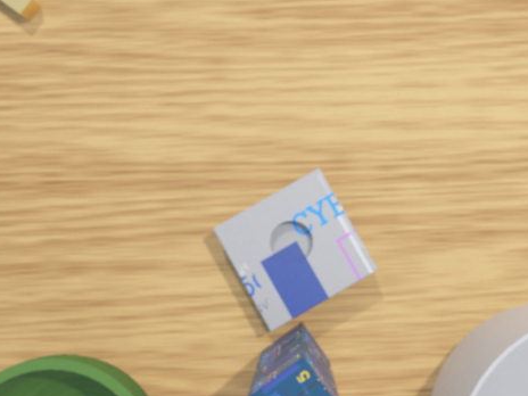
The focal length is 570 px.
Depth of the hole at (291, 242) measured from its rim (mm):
6
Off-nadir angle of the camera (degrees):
5
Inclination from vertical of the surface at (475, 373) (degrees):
0
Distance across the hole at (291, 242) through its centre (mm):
22
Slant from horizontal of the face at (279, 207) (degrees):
0
